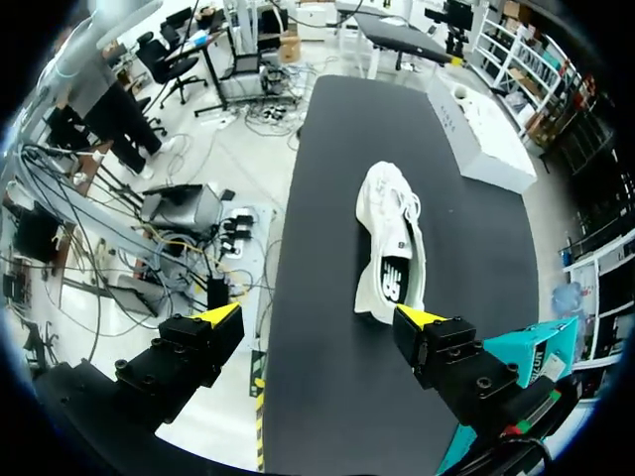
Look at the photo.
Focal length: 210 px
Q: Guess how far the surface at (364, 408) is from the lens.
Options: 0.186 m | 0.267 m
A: 0.267 m
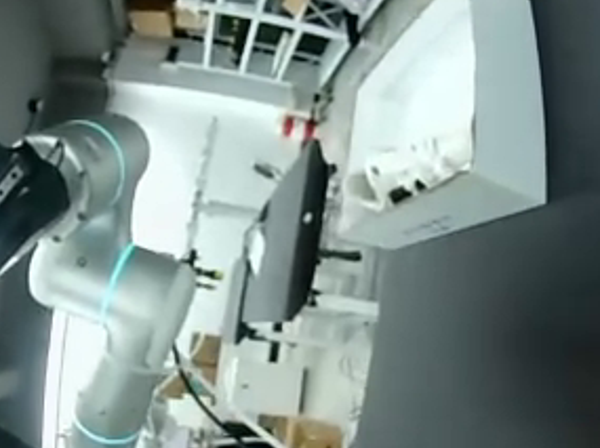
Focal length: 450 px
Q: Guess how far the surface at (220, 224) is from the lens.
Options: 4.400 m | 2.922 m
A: 4.400 m
